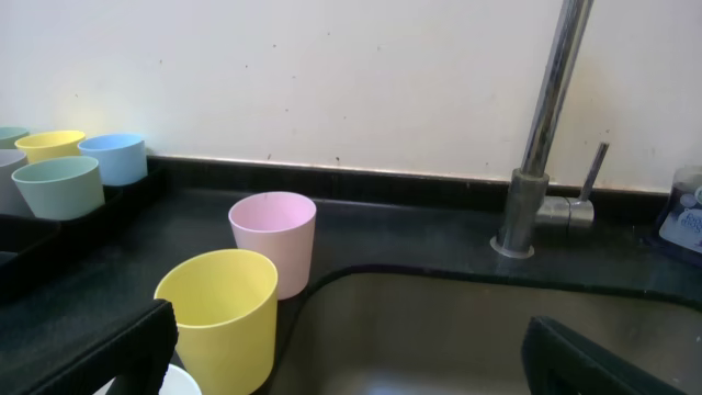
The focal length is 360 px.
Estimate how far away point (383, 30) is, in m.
0.412
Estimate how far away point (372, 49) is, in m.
0.423
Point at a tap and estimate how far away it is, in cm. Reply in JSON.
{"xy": [532, 209], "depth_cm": 36.3}
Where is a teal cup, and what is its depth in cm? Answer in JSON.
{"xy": [59, 184], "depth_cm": 36.1}
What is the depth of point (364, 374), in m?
0.274
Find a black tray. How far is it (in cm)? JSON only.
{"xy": [45, 245], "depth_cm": 33.9}
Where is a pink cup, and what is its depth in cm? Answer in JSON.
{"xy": [271, 217], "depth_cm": 34.0}
